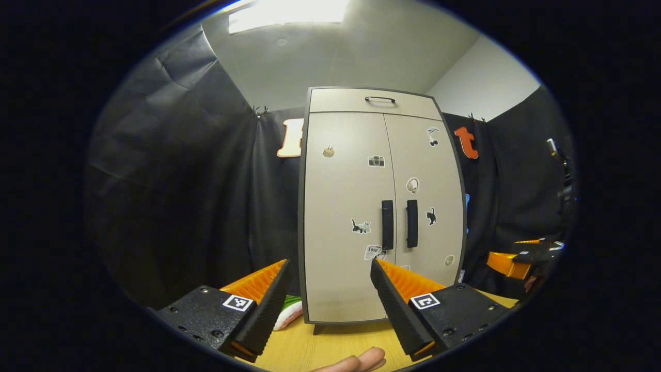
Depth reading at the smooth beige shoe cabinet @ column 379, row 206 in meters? 0.400
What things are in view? A pale cabinet with stickers, dark hanging sheets, letter shapes, orange and black gripper jaws, a wooden surface and part of a hand.
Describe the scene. A pale cabinet with two doors and a top drawer stands on a wooden surface, with small stickers on its doors. Dark sheets hang behind it, and large letter shapes can be seen on either side. Two gripper jaws with orange inner parts reach in from below, and part of a hand shows at the bottom edge.
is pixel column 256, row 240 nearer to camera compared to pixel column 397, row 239 no
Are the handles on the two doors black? Yes, they're black.
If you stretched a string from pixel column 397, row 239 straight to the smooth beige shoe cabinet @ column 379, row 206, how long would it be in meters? 0.110
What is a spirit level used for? A spirit level is used to check whether a surface is level or upright.
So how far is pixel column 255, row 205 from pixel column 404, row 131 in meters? 0.775
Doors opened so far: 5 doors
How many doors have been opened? 5 doors have been opened so far.
